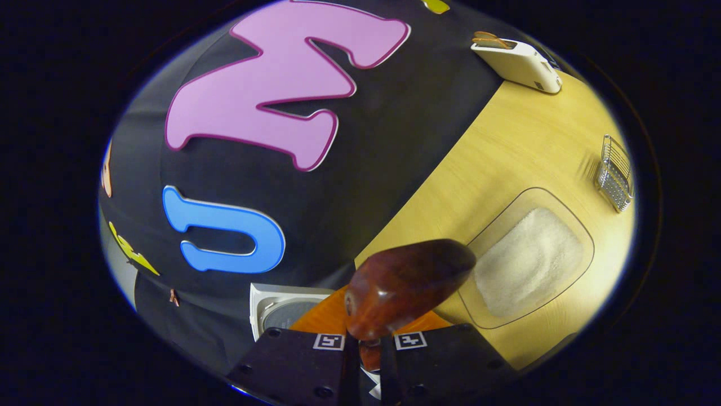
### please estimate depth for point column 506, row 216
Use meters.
0.258

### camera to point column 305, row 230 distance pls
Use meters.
0.408

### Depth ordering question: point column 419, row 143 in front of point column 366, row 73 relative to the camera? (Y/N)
N.

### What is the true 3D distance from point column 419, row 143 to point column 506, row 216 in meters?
0.246

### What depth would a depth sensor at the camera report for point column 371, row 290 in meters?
0.055

